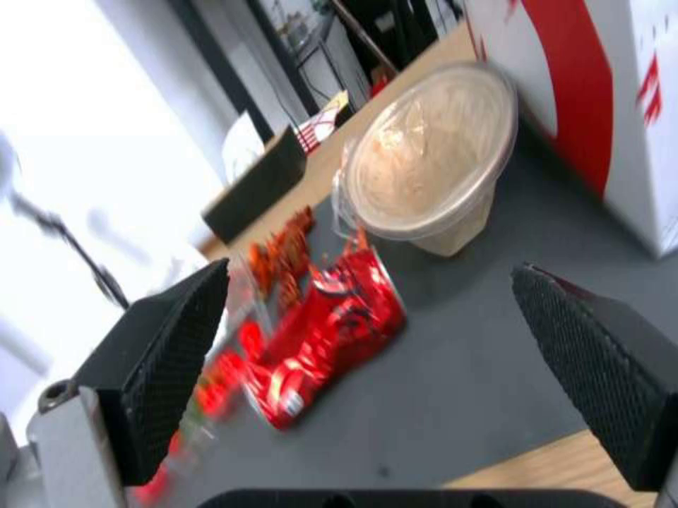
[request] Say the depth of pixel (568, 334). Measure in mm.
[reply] 91
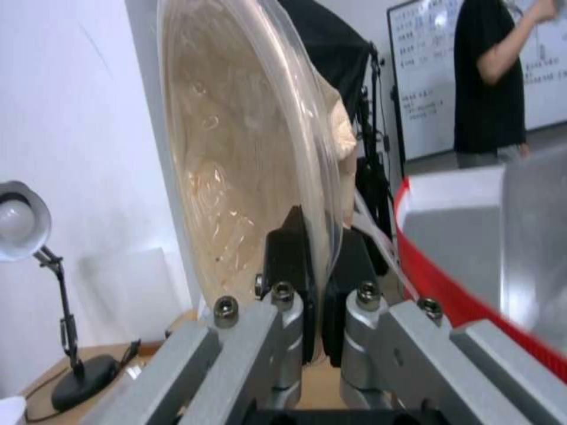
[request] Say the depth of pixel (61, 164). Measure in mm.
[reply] 834
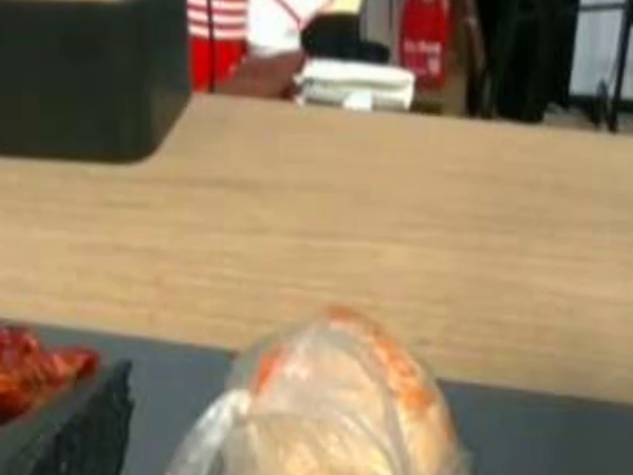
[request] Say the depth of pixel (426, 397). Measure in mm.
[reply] 246
